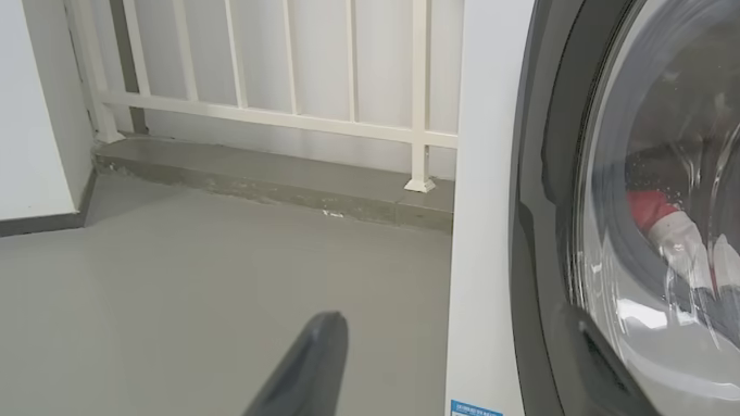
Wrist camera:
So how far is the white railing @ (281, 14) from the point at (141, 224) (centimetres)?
54 centimeters
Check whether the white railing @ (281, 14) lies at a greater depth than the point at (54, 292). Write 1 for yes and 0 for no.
1
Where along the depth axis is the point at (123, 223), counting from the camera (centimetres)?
125 centimeters
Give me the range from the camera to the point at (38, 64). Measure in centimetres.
113 centimeters
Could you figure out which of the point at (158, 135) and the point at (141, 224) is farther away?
the point at (158, 135)
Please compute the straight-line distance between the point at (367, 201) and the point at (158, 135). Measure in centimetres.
70 centimeters
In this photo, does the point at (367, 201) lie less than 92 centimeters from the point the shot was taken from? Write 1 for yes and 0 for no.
0
